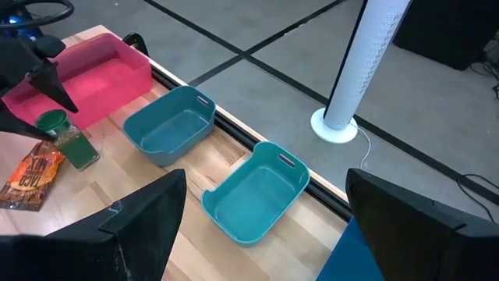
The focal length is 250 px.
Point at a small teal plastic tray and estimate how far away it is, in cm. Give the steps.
Pixel: (246, 204)
Edges: (220, 227), (292, 155)
Apparent size = sqrt((292 - 220)^2 + (227 - 155)^2) = 102 px
Real size: about 15.9 cm
Depth = focal length * real size / apparent size = 250 * 15.9 / 102 = 39.0 cm
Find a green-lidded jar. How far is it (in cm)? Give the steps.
Pixel: (73, 144)
Edges: (45, 113), (91, 162)
Apparent size = sqrt((91 - 45)^2 + (162 - 113)^2) = 67 px
Real size: about 10.9 cm
Depth = focal length * real size / apparent size = 250 * 10.9 / 67 = 40.7 cm
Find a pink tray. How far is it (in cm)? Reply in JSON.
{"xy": [103, 69], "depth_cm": 62.0}
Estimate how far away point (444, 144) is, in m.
1.586
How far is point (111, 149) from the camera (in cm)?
47.6
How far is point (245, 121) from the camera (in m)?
1.671
